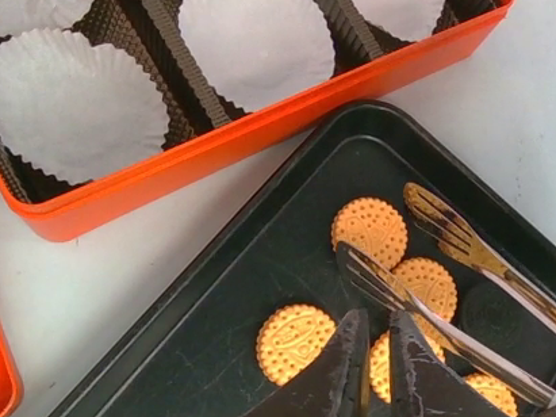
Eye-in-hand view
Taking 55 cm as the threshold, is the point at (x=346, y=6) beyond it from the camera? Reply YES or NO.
NO

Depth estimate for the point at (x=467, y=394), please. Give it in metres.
0.085 m.

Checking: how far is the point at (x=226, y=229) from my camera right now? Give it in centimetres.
Depth: 33.6 cm.

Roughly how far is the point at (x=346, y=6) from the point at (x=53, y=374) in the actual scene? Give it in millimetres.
roughly 264 mm

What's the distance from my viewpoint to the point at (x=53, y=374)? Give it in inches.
About 12.6 in from the camera.

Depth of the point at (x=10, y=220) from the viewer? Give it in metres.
Depth: 0.338 m.

